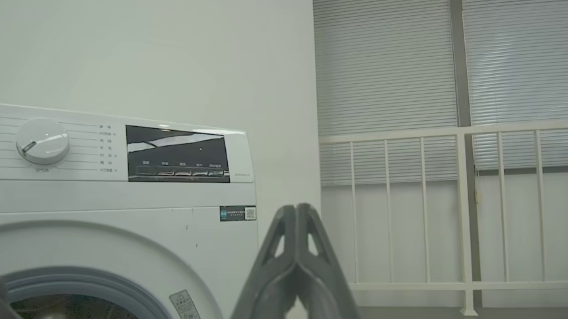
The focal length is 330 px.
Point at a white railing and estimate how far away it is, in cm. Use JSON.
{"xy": [431, 132], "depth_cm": 165.9}
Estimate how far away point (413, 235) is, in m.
1.79
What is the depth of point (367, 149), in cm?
180.5
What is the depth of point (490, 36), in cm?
163.0
